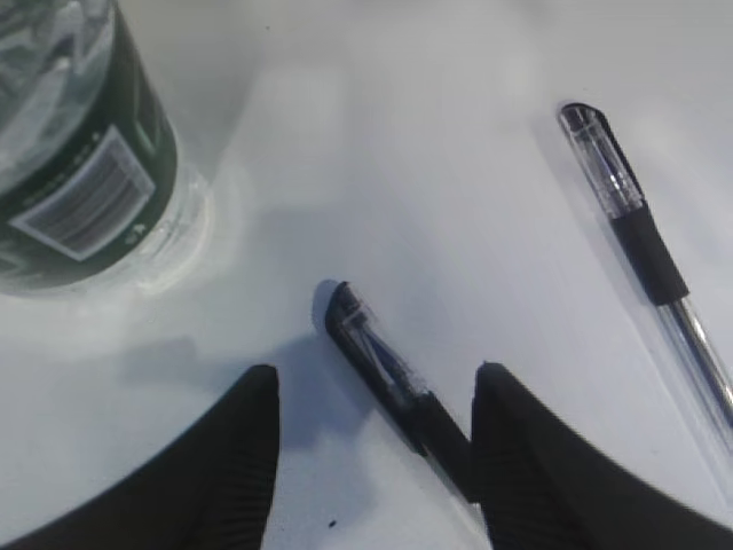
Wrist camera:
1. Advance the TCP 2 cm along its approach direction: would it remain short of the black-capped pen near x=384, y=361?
yes
